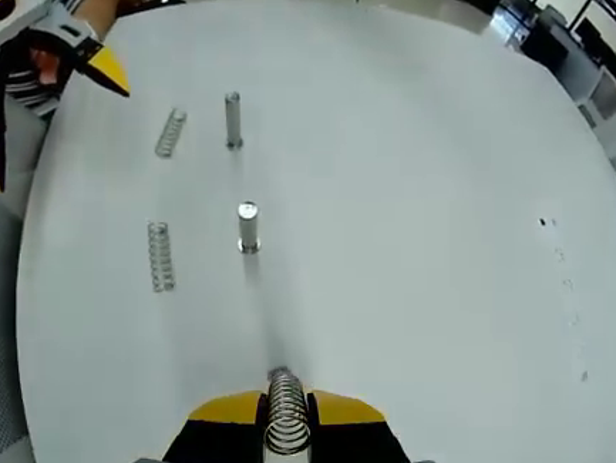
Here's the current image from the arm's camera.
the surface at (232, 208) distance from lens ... 0.23 m
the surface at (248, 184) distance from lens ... 0.24 m
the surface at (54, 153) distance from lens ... 0.23 m
